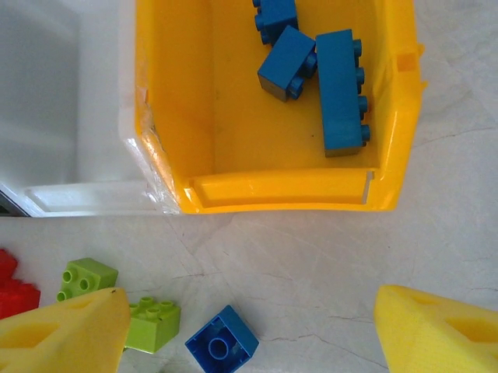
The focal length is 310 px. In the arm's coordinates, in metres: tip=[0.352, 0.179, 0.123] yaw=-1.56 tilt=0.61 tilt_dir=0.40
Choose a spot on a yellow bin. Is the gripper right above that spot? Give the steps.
Yellow bin: pixel (167, 102)
Going straight down, the gripper lands at: (293, 257)
Error right in the image ≈ -0.052 m
Error up in the image ≈ 0.085 m
Image right, in the arm's axes = (cos(yaw), sin(yaw)) = (cos(-1.56), sin(-1.56)) = (0.011, -1.000)
Image up, in the arm's axes = (-sin(yaw), cos(yaw)) = (1.000, 0.011)
Move = error right × image right + error up × image up = -0.052 × (0.011, -1.000) + 0.085 × (1.000, 0.011) = (0.084, 0.053) m
Target = tip + move = (0.352, 0.179) + (0.084, 0.053) = (0.436, 0.232) m
Length of the move = √(0.084² + 0.053²) = 0.099 m
Lined up (within 0.02 m)? 0.099 ≥ 0.02, so no
